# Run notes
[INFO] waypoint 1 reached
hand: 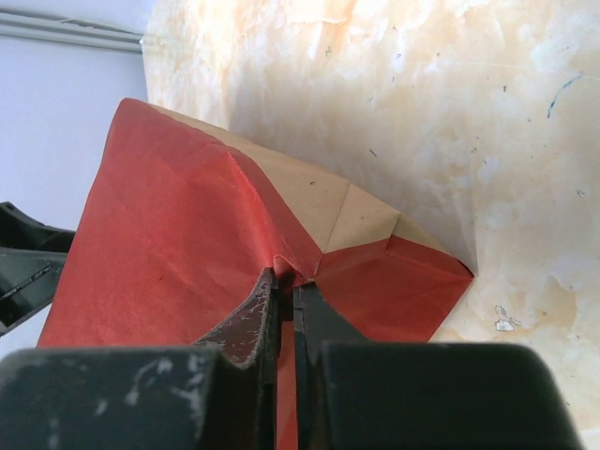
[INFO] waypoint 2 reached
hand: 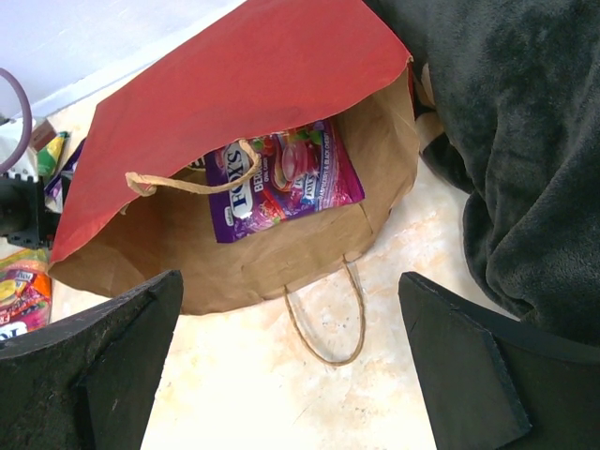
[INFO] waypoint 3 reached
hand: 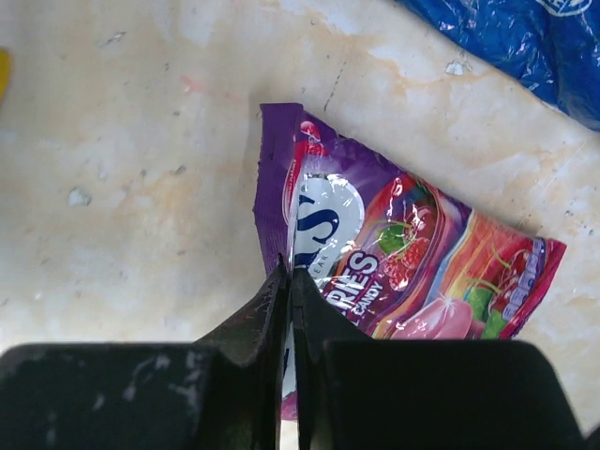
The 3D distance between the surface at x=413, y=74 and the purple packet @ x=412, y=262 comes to eight centimetres.
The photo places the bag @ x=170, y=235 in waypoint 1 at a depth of twenty-one centimetres.
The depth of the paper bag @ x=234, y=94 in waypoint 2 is thirty-one centimetres.
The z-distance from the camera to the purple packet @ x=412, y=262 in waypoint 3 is fifteen centimetres.
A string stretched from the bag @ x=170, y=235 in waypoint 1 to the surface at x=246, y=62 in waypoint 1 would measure twenty-two centimetres.
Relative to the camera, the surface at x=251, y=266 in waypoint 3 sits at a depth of seventeen centimetres.
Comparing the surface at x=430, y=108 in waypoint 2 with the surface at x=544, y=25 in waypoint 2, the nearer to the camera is the surface at x=544, y=25 in waypoint 2.
